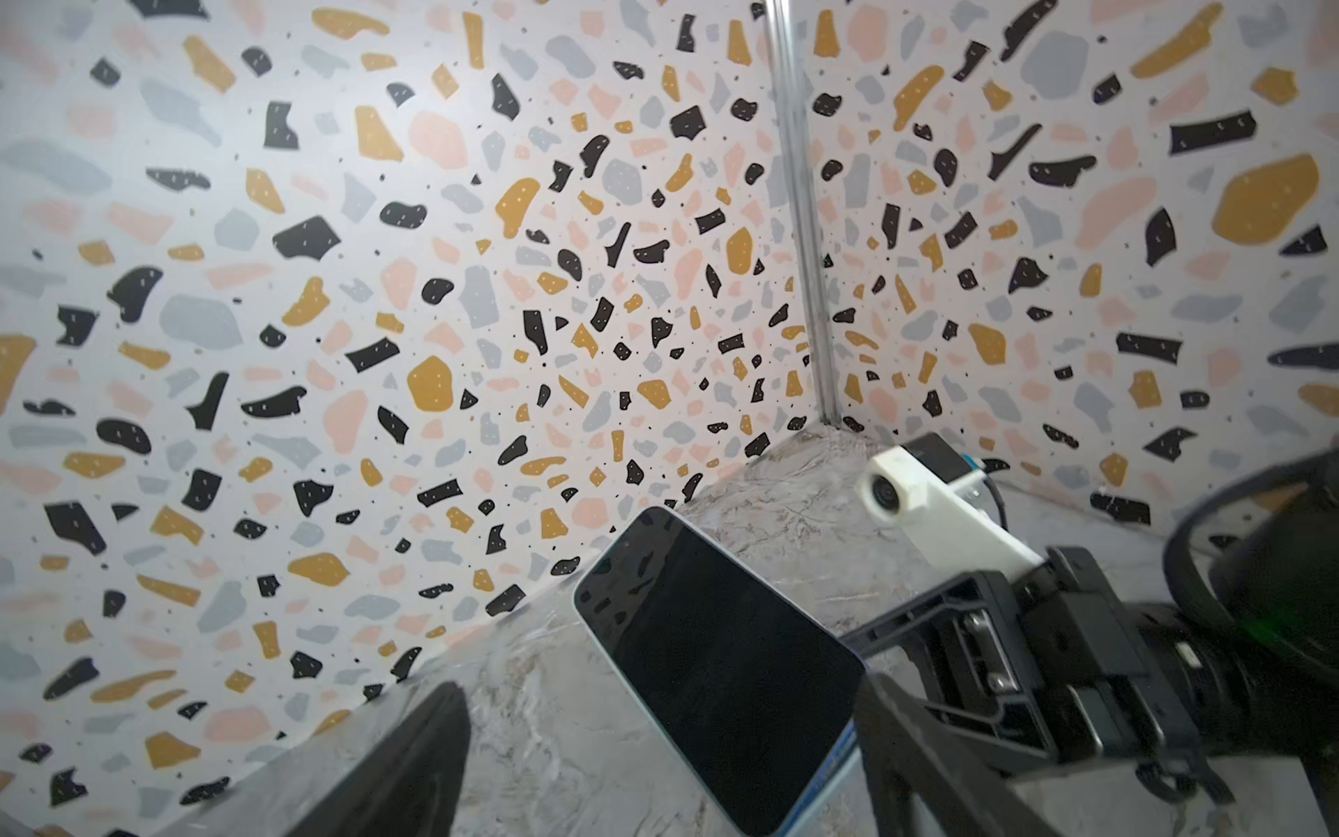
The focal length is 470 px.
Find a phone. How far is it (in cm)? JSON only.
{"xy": [741, 675], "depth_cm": 19.5}
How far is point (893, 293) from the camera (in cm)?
74.1
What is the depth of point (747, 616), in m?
0.21
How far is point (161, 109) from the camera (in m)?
0.43
